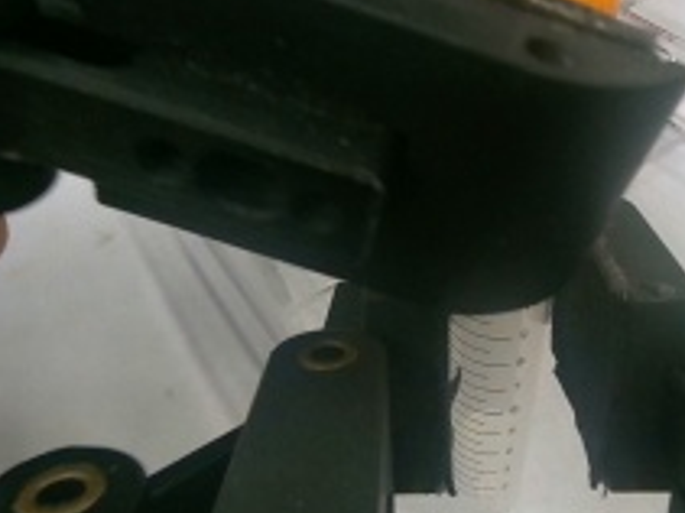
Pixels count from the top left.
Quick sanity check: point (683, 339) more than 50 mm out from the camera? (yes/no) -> yes
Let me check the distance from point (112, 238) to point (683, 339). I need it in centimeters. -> 20.6 cm
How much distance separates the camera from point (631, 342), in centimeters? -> 7.2 cm
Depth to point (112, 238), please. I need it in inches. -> 9.6 in
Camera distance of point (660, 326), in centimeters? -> 7.1 cm
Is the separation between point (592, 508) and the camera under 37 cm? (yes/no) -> yes
